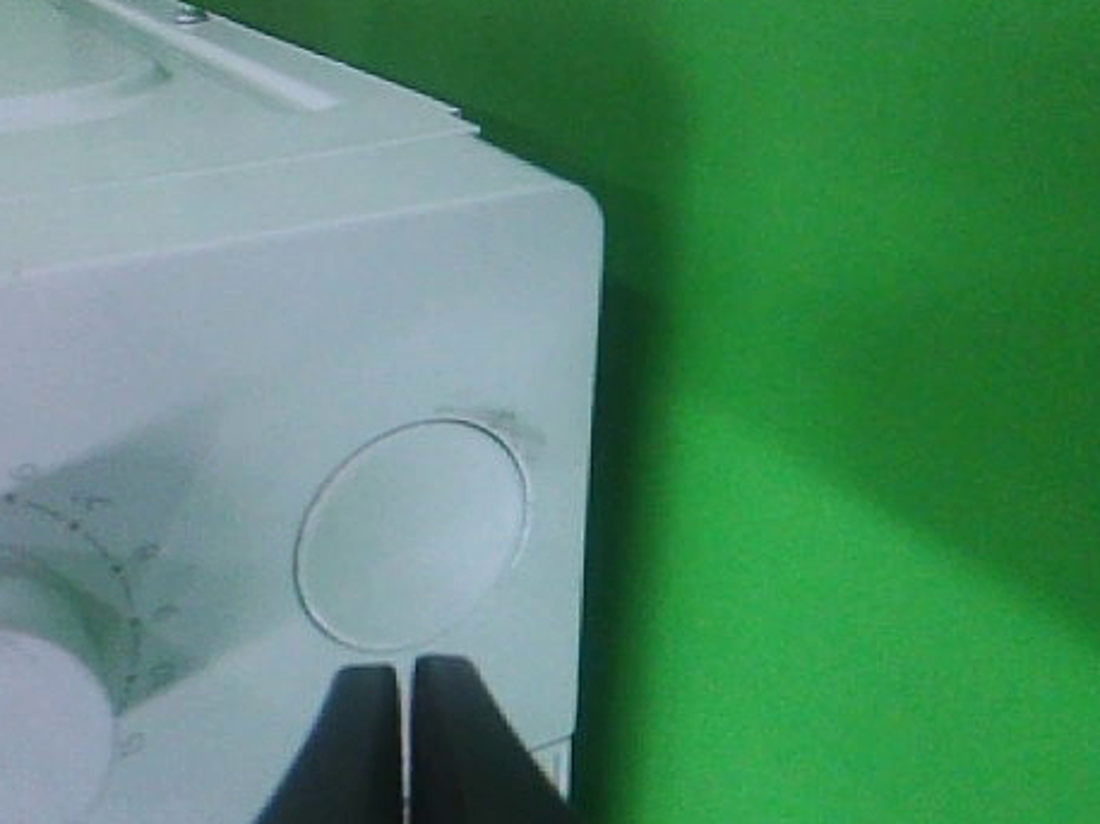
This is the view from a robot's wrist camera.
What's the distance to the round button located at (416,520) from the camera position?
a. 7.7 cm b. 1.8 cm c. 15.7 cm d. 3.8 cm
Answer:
c
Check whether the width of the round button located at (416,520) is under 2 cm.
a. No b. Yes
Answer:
a
